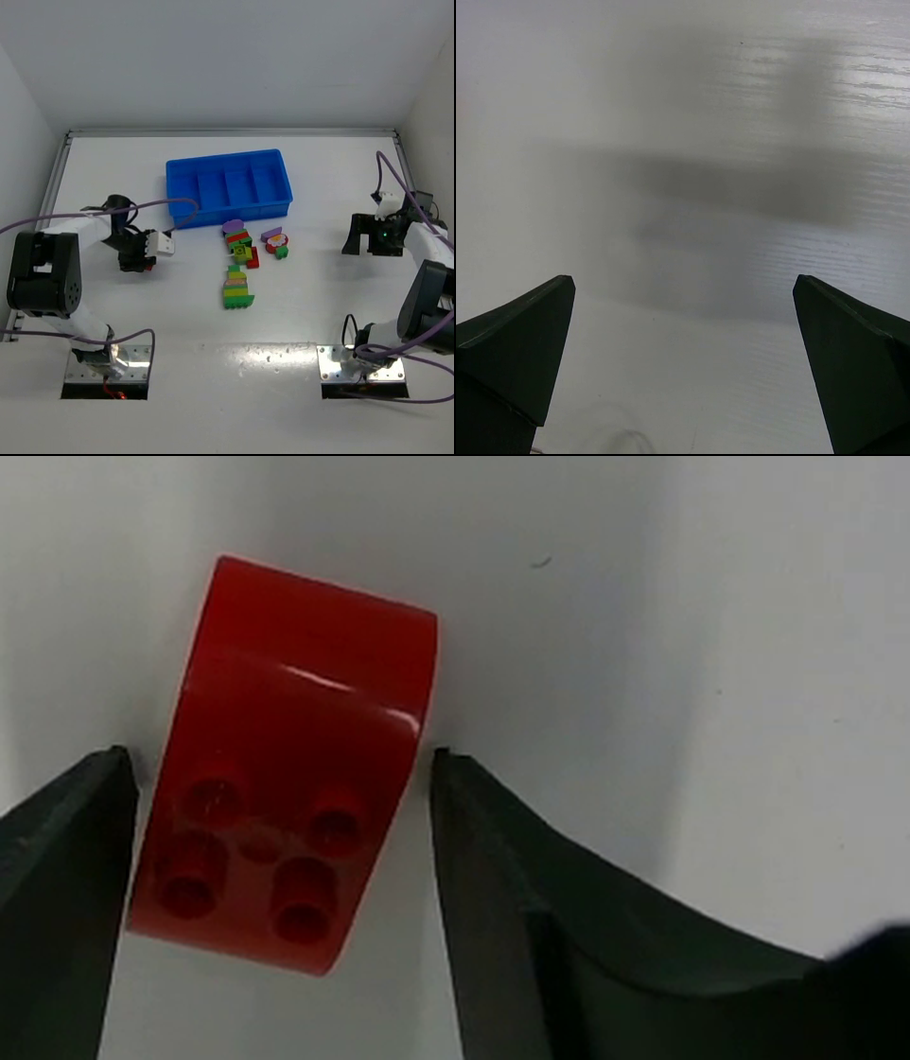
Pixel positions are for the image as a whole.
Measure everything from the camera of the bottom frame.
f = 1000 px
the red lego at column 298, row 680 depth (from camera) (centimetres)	12.4
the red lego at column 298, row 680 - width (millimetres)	31
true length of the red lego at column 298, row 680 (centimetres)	5.5
